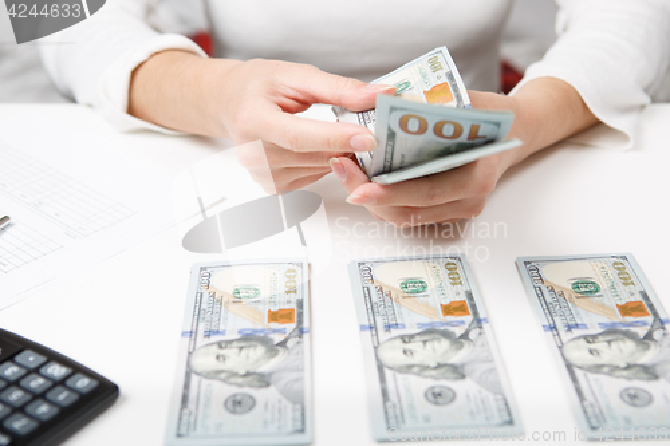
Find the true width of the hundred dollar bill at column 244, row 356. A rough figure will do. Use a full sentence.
A grasp on the hundred dollar bill at column 244, row 356 requires a jaw opening of about 7 cm.
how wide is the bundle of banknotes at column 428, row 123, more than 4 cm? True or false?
true
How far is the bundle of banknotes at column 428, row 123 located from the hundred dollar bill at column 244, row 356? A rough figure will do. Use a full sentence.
As the crow flies, the bundle of banknotes at column 428, row 123 to the hundred dollar bill at column 244, row 356 is 17 cm.
